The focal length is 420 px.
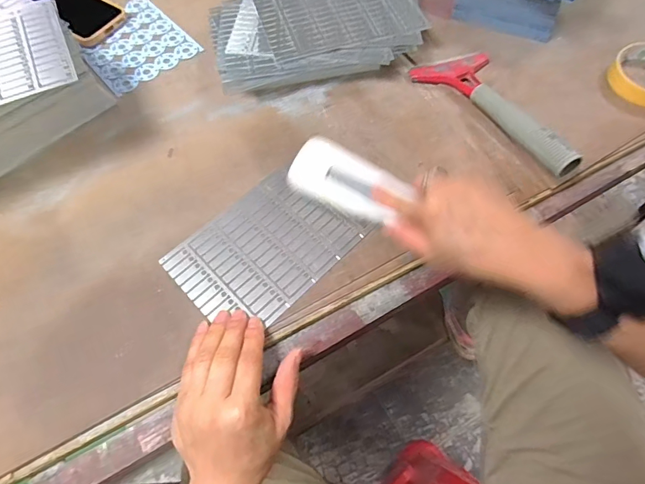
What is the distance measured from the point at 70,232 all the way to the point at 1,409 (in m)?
0.164

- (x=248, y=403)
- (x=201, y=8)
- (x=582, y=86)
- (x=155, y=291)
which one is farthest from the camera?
(x=201, y=8)

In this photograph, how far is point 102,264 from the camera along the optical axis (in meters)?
0.403

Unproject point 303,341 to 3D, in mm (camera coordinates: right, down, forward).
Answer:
(-17, 88, 382)

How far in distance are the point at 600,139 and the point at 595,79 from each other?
0.302 ft

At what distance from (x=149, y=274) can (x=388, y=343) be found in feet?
1.952

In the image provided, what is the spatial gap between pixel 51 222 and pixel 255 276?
220 mm

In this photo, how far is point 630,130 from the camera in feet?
1.544

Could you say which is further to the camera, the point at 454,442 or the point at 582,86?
the point at 454,442

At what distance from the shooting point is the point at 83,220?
16.75 inches

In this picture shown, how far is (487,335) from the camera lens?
1.569 feet

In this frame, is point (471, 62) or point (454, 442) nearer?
point (471, 62)

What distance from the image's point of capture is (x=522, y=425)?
1.445 feet

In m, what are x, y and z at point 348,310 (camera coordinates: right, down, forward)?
(0.023, 0.062, 0.393)

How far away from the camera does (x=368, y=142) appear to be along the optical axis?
465mm

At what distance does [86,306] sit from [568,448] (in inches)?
18.30

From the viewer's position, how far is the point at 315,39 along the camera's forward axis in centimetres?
48.7

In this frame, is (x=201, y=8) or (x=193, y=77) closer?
(x=193, y=77)

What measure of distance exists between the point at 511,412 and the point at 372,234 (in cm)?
24.1

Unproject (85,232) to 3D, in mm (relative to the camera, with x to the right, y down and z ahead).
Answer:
(-237, -10, 420)

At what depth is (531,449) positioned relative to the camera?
0.433m

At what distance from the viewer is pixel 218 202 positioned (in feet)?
1.422

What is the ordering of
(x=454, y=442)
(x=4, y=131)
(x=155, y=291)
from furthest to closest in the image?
(x=454, y=442) > (x=4, y=131) > (x=155, y=291)
